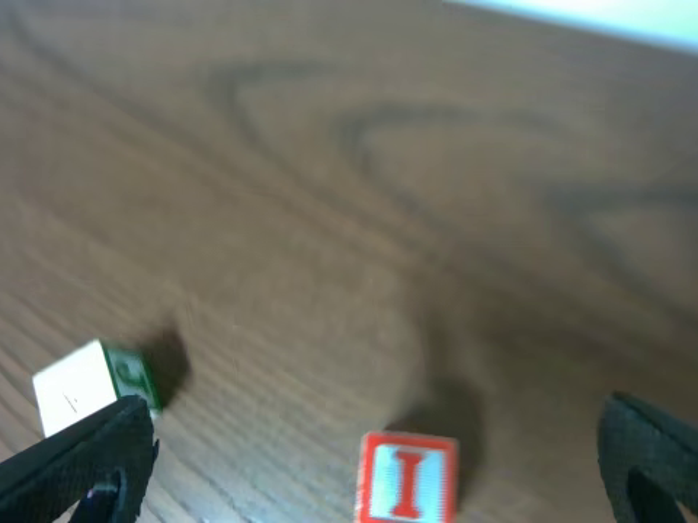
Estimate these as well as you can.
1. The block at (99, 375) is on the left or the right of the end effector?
left
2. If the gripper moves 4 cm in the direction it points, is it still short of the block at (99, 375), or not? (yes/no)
yes
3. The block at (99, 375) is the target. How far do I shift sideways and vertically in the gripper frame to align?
left 10.5 cm, then down 4.6 cm
